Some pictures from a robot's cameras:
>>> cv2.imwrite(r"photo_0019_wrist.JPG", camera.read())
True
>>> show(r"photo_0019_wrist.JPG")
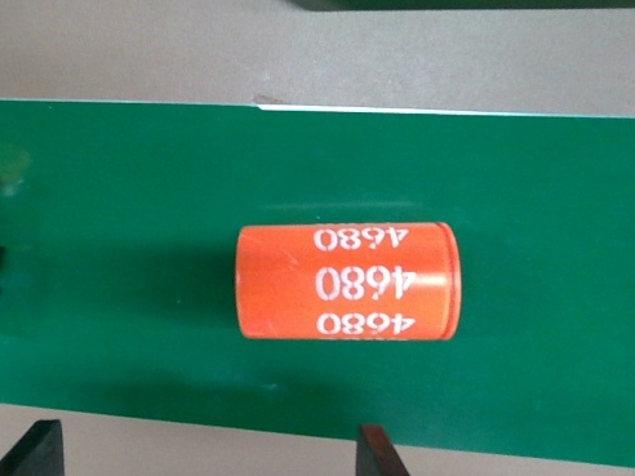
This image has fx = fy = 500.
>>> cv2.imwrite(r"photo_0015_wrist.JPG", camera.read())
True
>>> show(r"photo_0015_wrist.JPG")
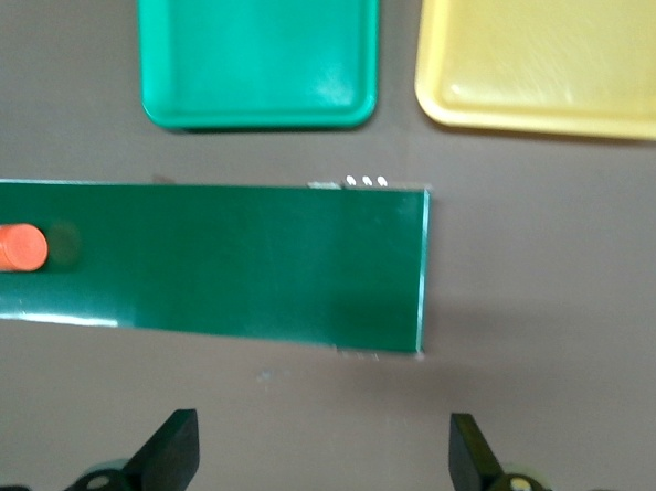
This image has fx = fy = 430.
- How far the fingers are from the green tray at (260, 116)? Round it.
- 14 in
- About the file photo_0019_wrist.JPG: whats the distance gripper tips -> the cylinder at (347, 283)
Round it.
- 3 in
